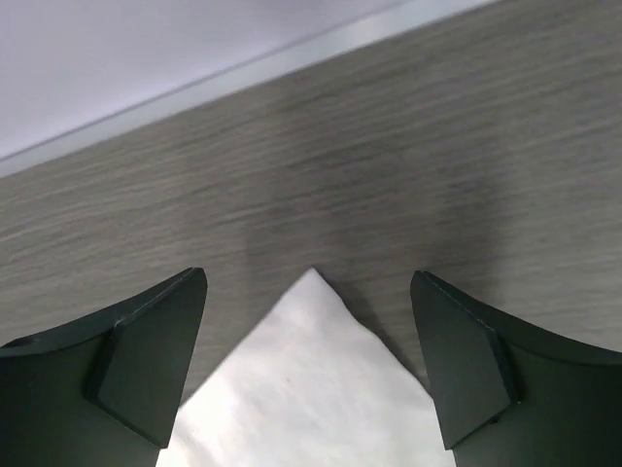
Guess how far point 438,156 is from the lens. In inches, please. Maybe 6.0 inches.
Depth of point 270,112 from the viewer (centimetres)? Somewhere near 17.6 centimetres.
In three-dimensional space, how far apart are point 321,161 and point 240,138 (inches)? Around 1.7 inches, point to point.
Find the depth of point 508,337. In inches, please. Approximately 3.3 inches.
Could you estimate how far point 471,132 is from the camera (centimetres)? Roughly 14.7 centimetres from the viewpoint.
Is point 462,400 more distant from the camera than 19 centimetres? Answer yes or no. no
